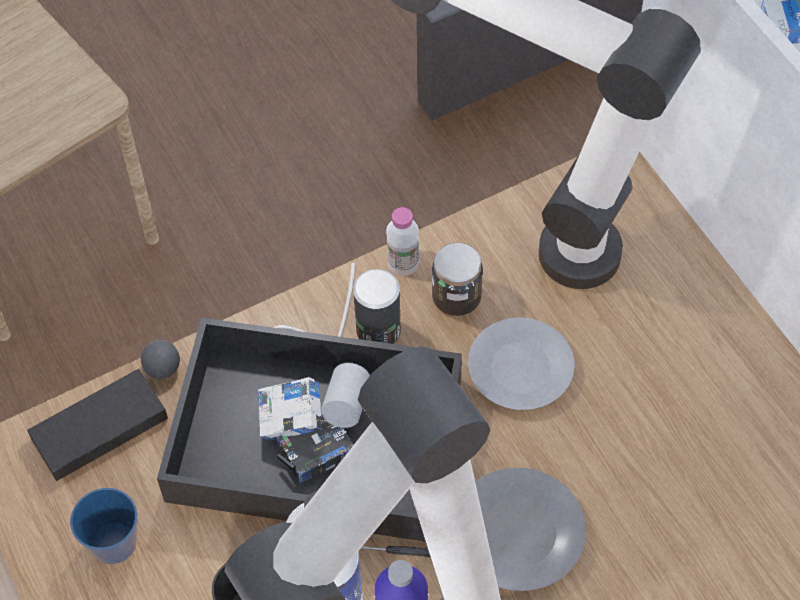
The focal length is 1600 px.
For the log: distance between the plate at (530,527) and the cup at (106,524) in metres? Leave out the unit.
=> 0.59
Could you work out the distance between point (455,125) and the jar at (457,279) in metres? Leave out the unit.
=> 1.39
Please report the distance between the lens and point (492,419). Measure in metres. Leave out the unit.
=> 2.30
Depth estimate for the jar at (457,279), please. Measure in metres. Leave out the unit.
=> 2.31
